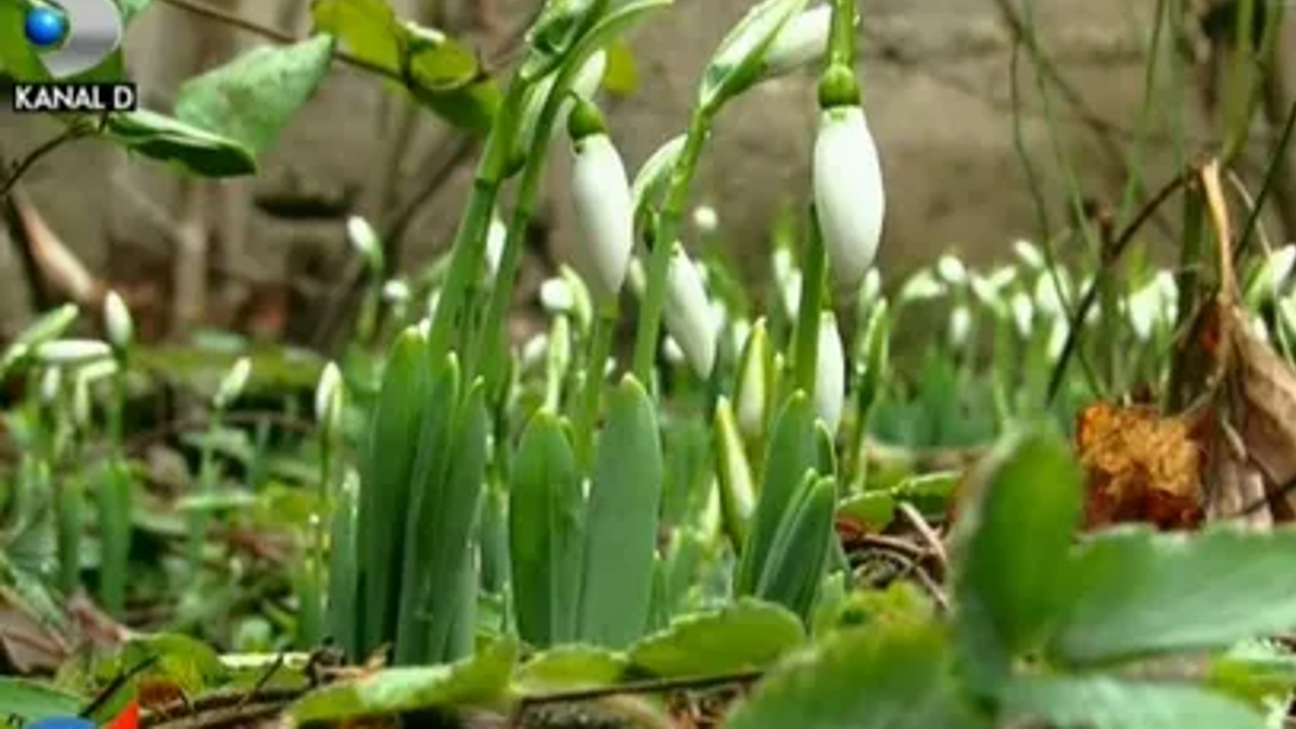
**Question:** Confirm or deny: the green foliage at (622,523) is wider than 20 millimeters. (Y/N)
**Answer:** N

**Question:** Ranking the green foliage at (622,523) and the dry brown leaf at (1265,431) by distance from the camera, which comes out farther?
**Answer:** the dry brown leaf

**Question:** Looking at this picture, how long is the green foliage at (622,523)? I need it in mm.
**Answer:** 35 millimeters

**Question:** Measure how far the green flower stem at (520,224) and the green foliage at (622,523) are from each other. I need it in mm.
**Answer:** 45 millimeters

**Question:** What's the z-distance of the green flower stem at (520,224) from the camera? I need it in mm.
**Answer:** 532 millimeters

